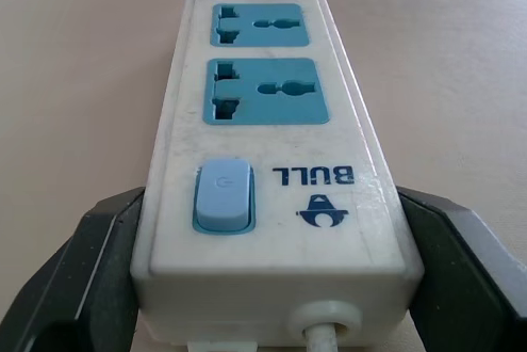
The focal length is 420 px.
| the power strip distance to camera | 3 inches |
